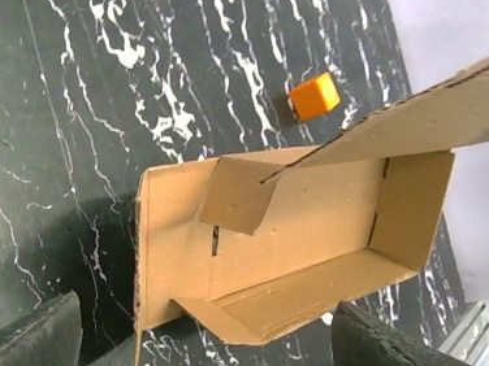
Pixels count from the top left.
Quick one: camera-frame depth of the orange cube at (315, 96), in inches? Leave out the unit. 16.9
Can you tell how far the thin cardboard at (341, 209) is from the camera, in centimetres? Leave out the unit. 34.8
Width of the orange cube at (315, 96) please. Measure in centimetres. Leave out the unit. 4.0
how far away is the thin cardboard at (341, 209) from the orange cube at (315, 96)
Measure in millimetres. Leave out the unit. 131
